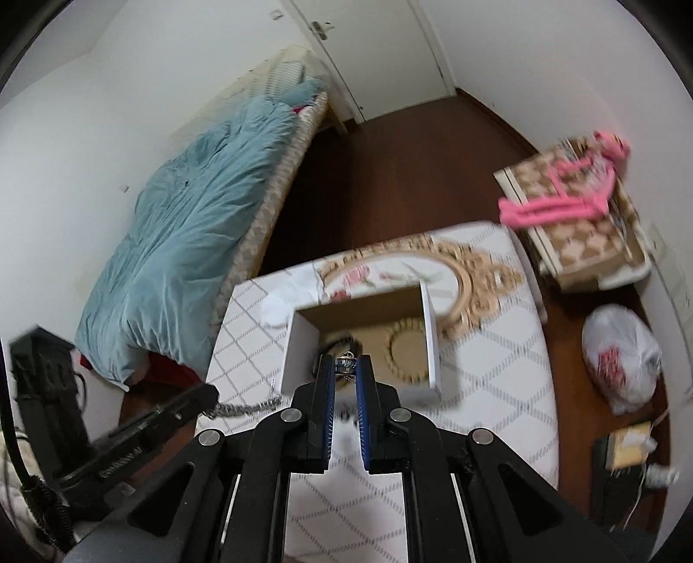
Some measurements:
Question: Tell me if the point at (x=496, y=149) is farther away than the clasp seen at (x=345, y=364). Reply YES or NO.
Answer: YES

